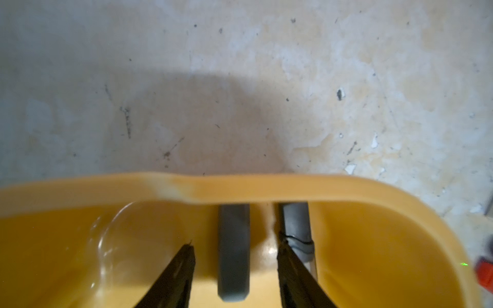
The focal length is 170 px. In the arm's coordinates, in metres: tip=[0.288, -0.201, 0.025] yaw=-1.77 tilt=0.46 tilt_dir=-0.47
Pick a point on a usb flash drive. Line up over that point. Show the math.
Usb flash drive: at (233, 272)
Spot straight below the gripper: (239, 248)
Offset right in the image ≈ -0.003 m
Offset up in the image ≈ -0.013 m
Image right, in the arm's axes = (cos(yaw), sin(yaw)) = (cos(-1.77), sin(-1.77)) = (-0.198, -0.980)
Image up, in the arm's axes = (-sin(yaw), cos(yaw)) = (0.980, -0.198)
Move = offset right × image right + offset up × image up = -0.003 × (-0.198, -0.980) + (-0.013) × (0.980, -0.198) = (-0.012, 0.006) m
Target = tip + move = (0.288, -0.201) + (-0.012, 0.006) = (0.276, -0.195) m
Distance to move = √((-0.012)² + 0.006²) = 0.013 m
Lined up to begin with (within 0.02 m)? 0.013 < 0.02, so yes
